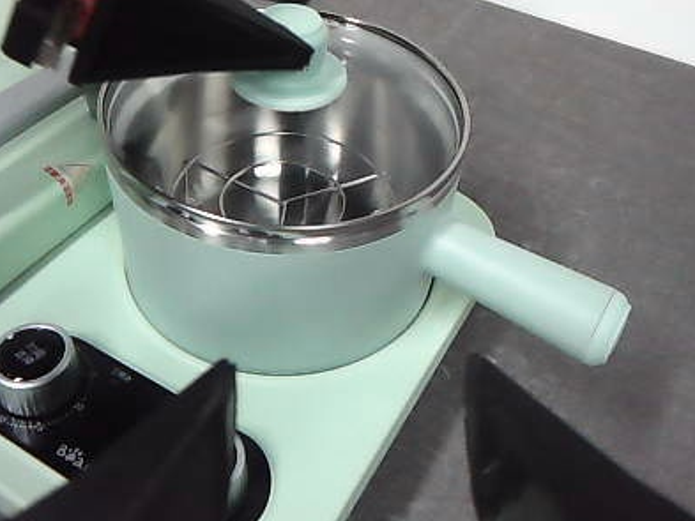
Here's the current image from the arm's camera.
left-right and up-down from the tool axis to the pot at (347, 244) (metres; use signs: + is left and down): [0.001, 0.054]
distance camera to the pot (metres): 0.299
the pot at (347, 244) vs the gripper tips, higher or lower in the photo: higher
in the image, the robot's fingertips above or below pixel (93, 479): above
